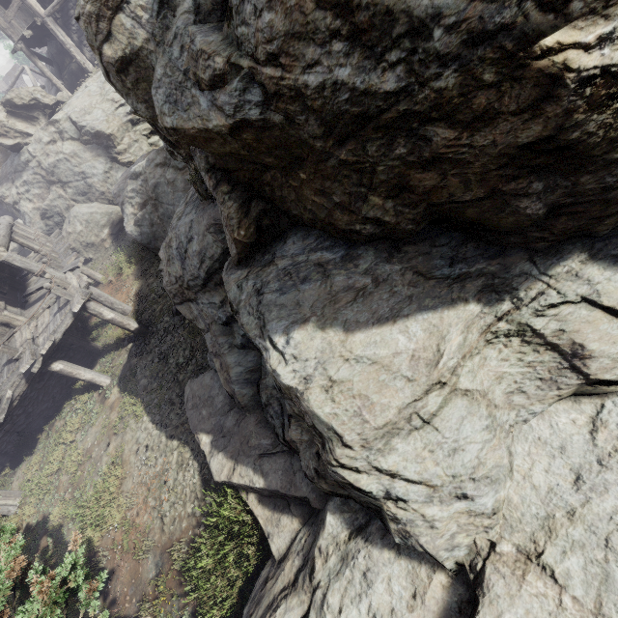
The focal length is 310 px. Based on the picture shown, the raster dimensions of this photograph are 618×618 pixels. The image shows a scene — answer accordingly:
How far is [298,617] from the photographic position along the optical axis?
3785 millimetres

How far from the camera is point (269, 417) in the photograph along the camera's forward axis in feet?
18.2

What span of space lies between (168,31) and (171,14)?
5.2 inches

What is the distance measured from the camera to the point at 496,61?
1.75 metres

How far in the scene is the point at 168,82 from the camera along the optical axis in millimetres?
2990

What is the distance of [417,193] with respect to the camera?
2791 mm

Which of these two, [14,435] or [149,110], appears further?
[14,435]

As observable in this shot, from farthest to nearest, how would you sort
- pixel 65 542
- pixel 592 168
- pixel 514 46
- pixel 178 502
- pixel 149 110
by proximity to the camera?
1. pixel 65 542
2. pixel 178 502
3. pixel 149 110
4. pixel 592 168
5. pixel 514 46

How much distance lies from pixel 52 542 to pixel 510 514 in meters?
11.8

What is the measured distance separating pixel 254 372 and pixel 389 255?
391cm

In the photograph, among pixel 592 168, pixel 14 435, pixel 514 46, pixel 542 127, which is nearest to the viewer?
pixel 514 46

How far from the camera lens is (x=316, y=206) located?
3555 millimetres

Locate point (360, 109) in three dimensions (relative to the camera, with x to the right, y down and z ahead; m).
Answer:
(0.38, -1.47, 2.28)

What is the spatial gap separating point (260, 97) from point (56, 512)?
12.3 metres

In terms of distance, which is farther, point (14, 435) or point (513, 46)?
point (14, 435)

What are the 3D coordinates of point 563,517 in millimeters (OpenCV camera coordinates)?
(2367, 1936, 2875)

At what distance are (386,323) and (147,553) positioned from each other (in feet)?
25.4

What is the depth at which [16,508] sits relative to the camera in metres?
10.5

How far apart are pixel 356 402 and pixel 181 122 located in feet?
11.0

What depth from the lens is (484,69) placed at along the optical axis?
5.90ft

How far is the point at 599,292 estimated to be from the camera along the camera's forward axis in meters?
3.02

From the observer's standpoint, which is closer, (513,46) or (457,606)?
(513,46)

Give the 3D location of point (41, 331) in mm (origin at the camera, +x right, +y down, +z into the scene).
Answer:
(-8902, 754, 10266)
